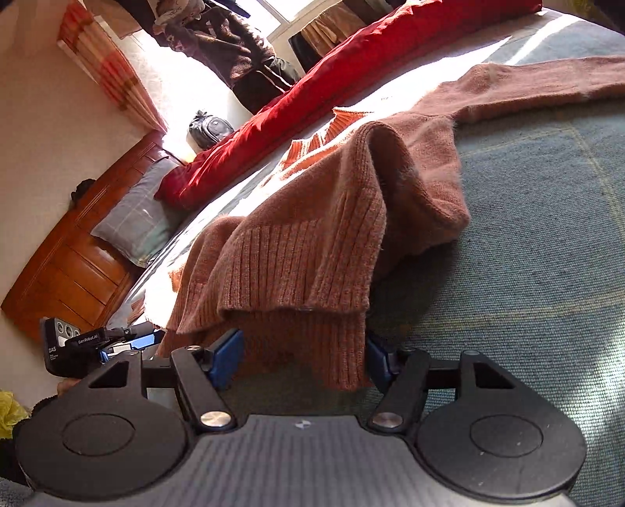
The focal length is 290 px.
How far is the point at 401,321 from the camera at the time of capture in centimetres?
15.9

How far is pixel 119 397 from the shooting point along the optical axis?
0.057m

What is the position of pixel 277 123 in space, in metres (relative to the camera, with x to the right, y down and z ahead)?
(-0.079, -0.449, 0.818)

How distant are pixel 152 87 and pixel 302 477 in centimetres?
255.4

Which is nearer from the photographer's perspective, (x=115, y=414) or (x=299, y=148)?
(x=115, y=414)

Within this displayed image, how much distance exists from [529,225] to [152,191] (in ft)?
5.388

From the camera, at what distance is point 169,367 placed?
0.279 feet

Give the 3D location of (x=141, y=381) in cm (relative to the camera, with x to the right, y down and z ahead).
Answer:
(-4.5, 3.1, 6.7)

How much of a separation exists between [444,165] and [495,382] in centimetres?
17.1

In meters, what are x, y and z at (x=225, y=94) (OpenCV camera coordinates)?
(-0.737, -1.650, 2.328)

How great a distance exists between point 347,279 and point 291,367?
110 millimetres

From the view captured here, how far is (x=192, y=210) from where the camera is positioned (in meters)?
1.301

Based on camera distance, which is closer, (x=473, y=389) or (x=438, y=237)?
(x=473, y=389)

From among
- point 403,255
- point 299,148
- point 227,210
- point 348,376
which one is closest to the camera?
point 348,376

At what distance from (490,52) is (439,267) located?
0.471 m

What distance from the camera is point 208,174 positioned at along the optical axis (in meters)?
1.098

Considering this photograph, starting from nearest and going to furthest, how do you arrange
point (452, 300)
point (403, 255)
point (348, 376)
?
point (348, 376) < point (452, 300) < point (403, 255)

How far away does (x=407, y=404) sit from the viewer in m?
0.063

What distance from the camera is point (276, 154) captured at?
31.66 inches

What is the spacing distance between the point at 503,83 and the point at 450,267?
253mm

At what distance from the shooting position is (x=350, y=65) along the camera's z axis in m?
0.616

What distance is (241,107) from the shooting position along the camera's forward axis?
2.456 metres

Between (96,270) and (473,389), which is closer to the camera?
(473,389)
